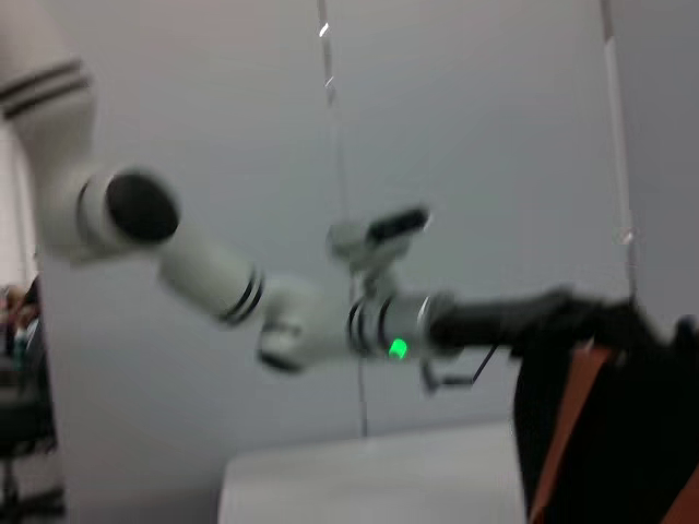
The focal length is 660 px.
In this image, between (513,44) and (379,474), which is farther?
(513,44)

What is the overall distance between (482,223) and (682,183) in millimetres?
265

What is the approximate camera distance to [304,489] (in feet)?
2.414

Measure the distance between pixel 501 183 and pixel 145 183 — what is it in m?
0.560

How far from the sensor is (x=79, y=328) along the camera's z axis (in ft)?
2.751

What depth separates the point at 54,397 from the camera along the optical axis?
835mm

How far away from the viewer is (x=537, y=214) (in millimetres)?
934

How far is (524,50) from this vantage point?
0.929m

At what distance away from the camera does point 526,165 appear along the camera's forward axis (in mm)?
930

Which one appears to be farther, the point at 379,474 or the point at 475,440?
the point at 475,440

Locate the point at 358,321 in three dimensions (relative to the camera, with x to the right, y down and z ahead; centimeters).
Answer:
(0.2, 4.9, 55.2)

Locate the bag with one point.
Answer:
(623, 416)

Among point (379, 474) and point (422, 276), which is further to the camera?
point (422, 276)

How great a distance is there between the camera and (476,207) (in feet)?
3.019

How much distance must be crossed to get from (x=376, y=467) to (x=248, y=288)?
331mm

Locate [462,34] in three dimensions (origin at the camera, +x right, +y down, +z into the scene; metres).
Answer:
(0.145, -0.316, 0.916)

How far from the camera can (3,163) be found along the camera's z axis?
306.4cm

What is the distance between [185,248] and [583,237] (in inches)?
24.20
